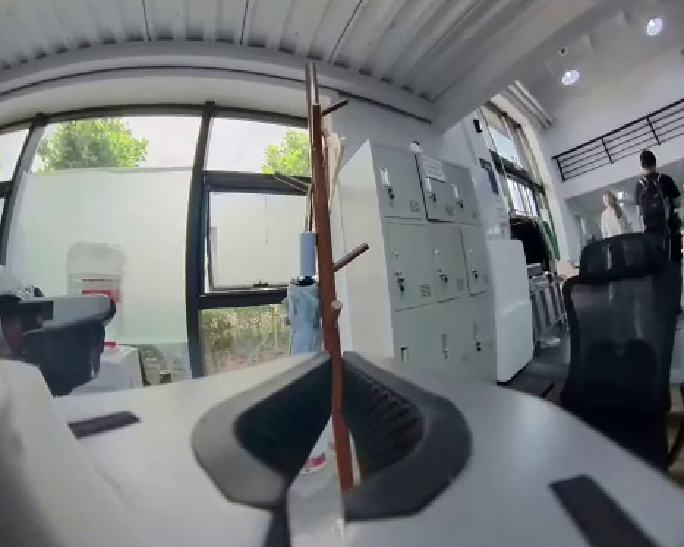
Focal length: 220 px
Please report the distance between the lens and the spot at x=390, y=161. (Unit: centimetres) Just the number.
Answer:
112.6
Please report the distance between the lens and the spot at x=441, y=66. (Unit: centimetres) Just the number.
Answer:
146.0
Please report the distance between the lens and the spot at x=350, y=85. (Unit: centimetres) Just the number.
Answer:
151.1
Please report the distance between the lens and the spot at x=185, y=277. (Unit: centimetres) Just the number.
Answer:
126.2
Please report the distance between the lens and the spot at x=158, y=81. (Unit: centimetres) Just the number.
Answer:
97.7
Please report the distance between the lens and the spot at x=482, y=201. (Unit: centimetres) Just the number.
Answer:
157.4
